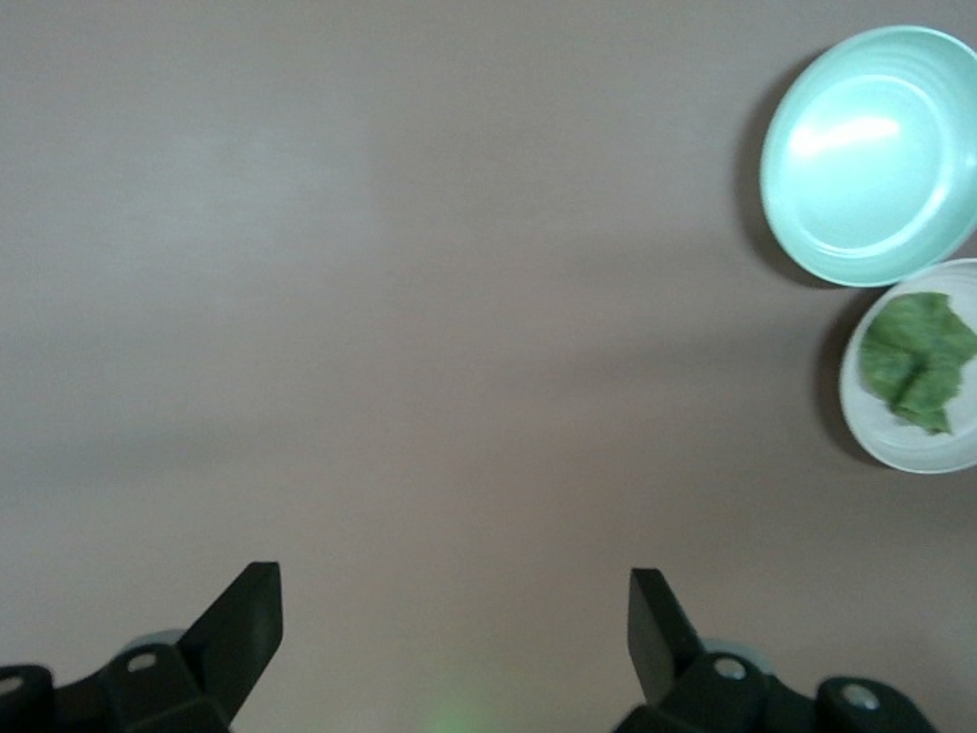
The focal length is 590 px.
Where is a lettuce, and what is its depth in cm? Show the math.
Location: (916, 361)
Endpoints: (896, 416), (938, 292)
Span in the image = √((938 - 896)² + (416 - 292)²) = 131 px
Actual span ≈ 11.6 cm
Distance from the camera = focal length · actual span / span in the image = 590 · 11.6 / 131 = 52.2 cm
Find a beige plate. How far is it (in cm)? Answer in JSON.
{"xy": [857, 428], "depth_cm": 53.6}
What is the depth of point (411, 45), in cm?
46.1
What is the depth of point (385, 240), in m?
0.498
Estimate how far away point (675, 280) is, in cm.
51.7
